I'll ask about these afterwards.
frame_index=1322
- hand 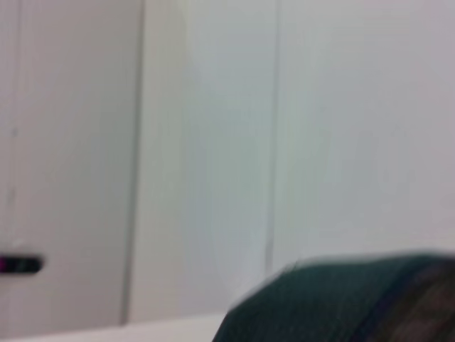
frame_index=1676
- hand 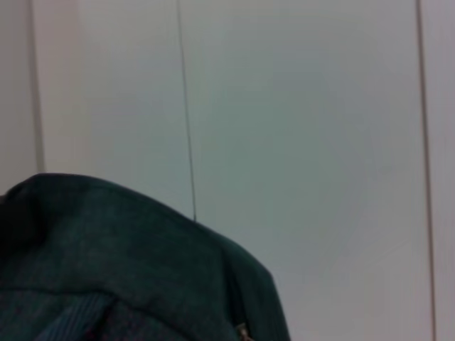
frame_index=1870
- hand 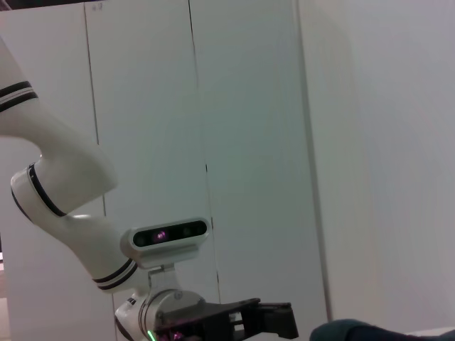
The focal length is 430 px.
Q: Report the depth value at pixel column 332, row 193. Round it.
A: 129 cm
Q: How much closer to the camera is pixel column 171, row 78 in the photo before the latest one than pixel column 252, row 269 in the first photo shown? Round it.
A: 28 cm
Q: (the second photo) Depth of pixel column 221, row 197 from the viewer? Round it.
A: 48 cm
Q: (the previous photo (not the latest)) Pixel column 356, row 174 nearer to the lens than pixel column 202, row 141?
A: yes
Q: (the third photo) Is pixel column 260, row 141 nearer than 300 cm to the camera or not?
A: yes
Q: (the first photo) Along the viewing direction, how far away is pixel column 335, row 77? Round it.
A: 62 cm
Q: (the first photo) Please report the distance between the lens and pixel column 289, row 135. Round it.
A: 70 cm
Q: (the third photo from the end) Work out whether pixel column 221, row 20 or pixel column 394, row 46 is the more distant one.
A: pixel column 221, row 20
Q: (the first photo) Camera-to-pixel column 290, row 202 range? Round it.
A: 70 cm
